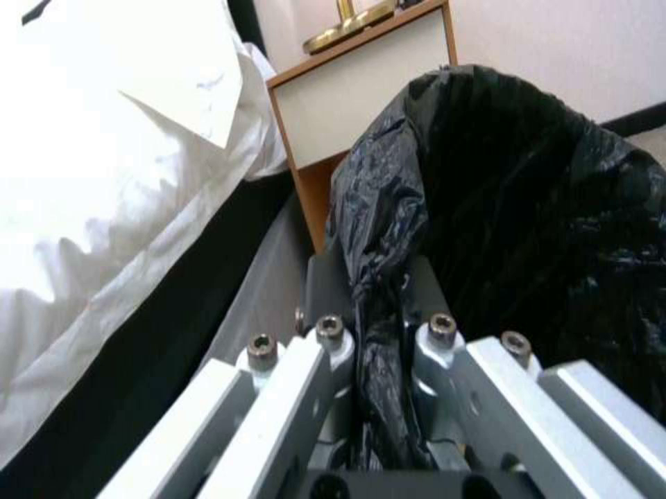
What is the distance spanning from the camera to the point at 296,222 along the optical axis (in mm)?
937

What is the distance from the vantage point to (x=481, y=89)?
148 mm

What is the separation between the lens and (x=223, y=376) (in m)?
0.08

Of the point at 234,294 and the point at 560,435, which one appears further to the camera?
the point at 234,294

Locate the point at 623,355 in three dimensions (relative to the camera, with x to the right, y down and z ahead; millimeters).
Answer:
(173, 48, 197)

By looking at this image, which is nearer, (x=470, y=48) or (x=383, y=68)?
(x=383, y=68)

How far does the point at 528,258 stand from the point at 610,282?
4.7 centimetres

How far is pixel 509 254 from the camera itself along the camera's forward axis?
206 mm

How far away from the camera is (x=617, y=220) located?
188 millimetres

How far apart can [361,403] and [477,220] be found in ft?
0.42

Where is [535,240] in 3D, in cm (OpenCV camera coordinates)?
(12.4, -0.4, 20.4)

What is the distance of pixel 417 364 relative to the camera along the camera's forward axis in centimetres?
9.5

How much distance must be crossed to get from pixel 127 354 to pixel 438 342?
1.396ft

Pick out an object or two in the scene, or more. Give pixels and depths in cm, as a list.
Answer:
- crinkled black bag [541, 208]: 19.8 cm

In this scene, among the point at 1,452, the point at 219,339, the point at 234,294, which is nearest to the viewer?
the point at 1,452

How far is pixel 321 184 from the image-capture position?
859mm

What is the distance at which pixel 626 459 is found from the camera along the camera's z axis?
62mm

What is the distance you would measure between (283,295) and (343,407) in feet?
2.25
